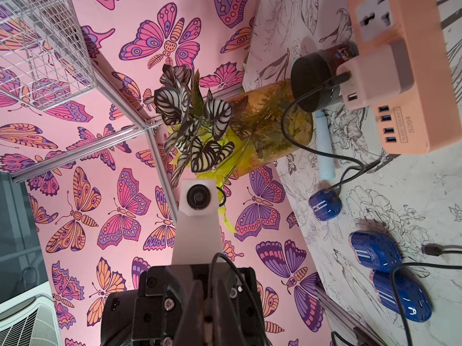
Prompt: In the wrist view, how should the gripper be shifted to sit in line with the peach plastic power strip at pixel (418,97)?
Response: 180 mm right and 62 mm up

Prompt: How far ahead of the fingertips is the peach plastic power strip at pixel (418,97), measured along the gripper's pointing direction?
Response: 127 mm

